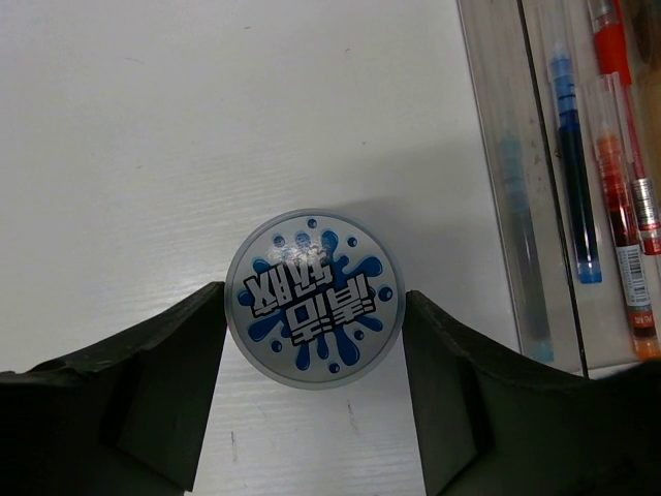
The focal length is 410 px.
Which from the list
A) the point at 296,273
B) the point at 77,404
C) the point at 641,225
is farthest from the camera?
the point at 641,225

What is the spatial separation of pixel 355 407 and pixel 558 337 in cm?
11.0

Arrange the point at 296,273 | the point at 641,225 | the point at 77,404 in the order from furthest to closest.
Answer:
the point at 641,225 > the point at 296,273 > the point at 77,404

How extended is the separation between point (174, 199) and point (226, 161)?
3.5 centimetres

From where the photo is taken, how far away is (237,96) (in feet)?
0.699

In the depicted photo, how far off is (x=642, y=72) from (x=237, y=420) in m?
0.270

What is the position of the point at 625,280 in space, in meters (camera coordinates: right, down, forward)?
(0.147, 0.014, 0.201)

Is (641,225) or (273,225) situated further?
(641,225)

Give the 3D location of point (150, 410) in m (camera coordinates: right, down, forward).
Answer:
(-0.039, 0.034, 0.086)

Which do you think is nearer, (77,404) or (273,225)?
(77,404)

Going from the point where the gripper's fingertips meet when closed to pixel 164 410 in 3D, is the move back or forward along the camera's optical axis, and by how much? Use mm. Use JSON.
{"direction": "back", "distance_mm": 56}

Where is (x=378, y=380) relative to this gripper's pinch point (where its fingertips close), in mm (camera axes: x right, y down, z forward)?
(31, 50, 61)

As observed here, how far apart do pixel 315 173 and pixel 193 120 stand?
0.071 metres

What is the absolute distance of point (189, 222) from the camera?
0.214 metres

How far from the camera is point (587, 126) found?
0.206 metres

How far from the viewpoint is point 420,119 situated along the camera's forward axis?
21.0cm

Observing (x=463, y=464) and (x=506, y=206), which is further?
(x=506, y=206)

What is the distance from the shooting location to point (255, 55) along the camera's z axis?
21.3 cm

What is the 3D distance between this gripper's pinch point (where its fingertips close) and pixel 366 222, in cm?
7.3

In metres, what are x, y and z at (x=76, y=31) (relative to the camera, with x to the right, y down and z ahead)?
(-0.136, -0.118, 0.216)

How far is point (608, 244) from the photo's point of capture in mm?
205

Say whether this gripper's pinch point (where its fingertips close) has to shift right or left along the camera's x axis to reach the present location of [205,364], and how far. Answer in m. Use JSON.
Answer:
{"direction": "left", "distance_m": 0.032}

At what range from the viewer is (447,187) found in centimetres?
21.0

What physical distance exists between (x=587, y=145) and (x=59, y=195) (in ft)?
0.915

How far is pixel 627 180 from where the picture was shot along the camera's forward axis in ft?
0.656

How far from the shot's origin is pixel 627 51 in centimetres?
20.1

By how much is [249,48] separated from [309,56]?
0.105 feet
